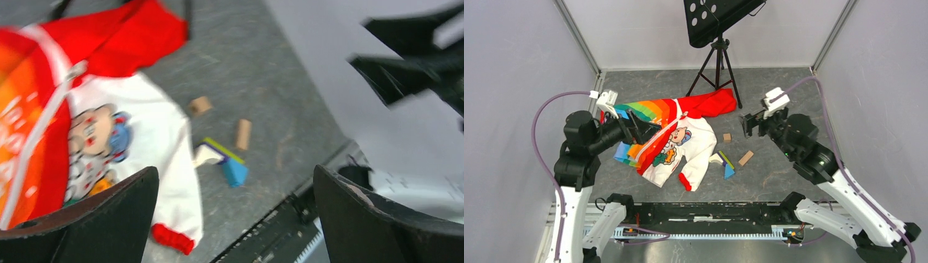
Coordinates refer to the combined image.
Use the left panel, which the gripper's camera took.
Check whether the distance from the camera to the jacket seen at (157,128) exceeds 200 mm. yes
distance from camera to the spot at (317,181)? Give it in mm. around 138 mm
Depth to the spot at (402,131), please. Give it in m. around 0.778 m
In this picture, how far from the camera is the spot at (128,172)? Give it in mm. around 426 mm
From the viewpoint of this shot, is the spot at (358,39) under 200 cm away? yes
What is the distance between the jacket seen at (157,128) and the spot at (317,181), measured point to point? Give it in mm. around 389 mm
